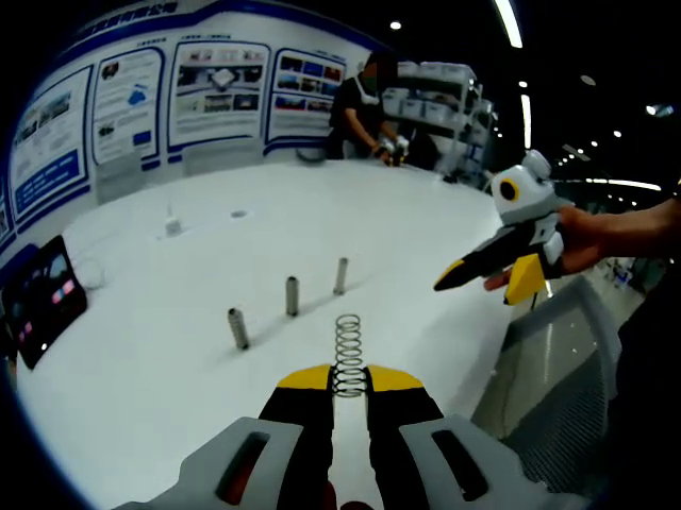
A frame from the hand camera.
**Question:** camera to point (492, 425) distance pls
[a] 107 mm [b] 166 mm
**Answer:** b

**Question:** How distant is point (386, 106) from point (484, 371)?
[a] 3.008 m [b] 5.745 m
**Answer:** a

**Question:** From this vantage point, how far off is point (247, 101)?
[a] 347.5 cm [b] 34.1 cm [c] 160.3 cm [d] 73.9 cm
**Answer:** c

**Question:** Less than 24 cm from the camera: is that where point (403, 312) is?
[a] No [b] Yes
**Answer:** a

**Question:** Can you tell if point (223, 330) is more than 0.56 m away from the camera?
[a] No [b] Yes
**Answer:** a

